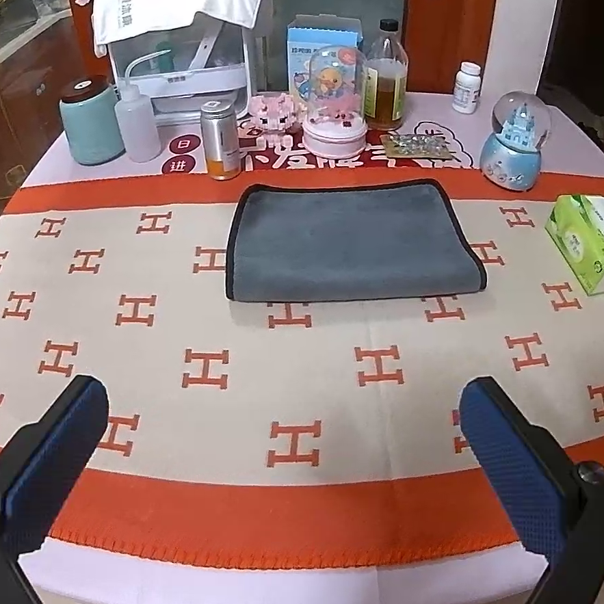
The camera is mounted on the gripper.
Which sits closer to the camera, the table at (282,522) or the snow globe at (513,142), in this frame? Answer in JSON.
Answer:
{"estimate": "table"}
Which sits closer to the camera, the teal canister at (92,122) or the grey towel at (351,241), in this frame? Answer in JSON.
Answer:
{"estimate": "grey towel"}
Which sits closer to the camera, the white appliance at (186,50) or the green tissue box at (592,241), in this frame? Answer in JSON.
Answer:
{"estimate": "green tissue box"}
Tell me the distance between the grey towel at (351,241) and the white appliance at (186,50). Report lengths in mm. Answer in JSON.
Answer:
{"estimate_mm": 446}
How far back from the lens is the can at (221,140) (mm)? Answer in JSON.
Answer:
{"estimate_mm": 586}
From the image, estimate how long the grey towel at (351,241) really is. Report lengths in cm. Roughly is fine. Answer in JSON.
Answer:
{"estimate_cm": 30}
